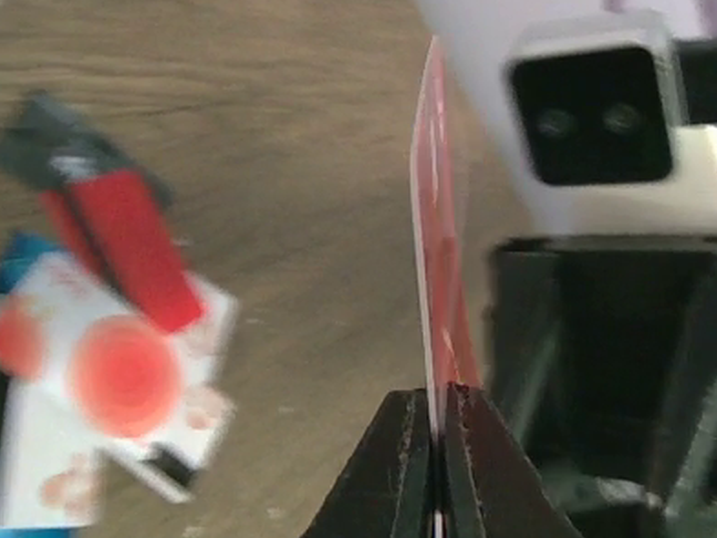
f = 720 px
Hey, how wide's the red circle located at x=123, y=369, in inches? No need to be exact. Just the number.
2
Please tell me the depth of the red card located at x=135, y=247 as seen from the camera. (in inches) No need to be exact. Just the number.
14
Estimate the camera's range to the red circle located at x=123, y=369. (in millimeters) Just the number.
313
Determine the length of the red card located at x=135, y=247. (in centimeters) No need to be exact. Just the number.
8
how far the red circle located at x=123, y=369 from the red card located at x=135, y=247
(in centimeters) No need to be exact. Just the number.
6
